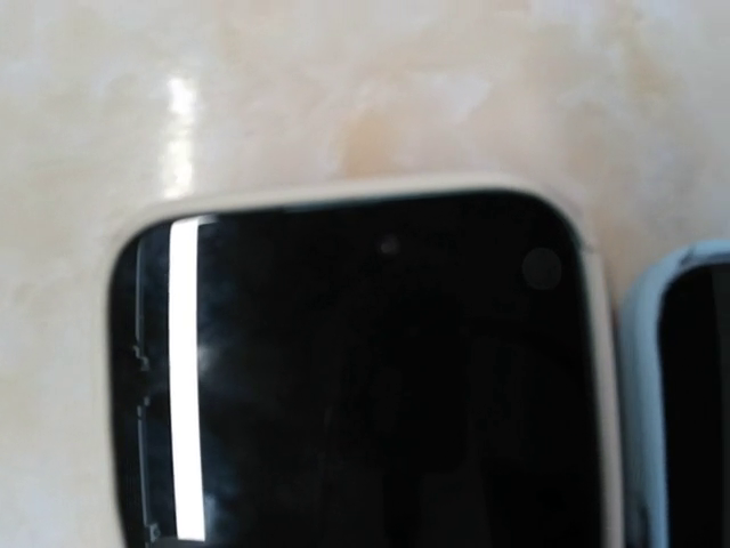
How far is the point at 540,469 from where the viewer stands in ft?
0.292

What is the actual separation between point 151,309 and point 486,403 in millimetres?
58

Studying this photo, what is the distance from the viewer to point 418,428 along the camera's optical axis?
0.302ft

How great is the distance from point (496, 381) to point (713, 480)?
41mm

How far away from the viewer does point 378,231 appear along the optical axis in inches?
3.74

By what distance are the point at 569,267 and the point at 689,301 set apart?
21 mm

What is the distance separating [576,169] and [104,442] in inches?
4.00

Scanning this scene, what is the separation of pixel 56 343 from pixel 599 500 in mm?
102

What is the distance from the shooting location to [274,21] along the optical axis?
4.35 inches

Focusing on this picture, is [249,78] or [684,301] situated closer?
[684,301]

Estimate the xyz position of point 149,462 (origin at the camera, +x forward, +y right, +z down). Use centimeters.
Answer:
(9.5, -3.6, 3.3)

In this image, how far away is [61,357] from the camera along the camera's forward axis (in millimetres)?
104

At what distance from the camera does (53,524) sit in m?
0.100

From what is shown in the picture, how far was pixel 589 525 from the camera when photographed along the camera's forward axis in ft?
0.285

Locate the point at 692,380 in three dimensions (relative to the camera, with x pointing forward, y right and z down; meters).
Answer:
(0.086, 0.054, 0.017)

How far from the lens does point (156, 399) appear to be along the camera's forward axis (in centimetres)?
9.5

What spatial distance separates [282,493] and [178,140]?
0.222 ft

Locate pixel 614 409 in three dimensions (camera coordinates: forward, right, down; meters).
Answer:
(0.089, 0.042, 0.022)

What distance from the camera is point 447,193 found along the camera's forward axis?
0.314 ft
